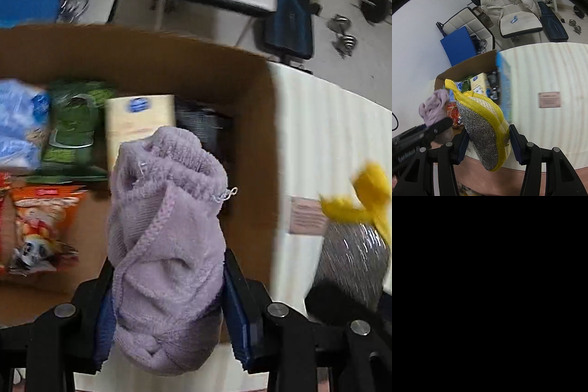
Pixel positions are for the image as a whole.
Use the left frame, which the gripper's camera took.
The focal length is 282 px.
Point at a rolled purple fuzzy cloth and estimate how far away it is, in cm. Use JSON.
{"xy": [167, 237], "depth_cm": 9.1}
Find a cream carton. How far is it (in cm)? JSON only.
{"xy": [137, 126], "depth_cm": 27.5}
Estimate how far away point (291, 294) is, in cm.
33.6
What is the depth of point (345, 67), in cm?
134.1
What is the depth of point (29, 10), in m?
0.554
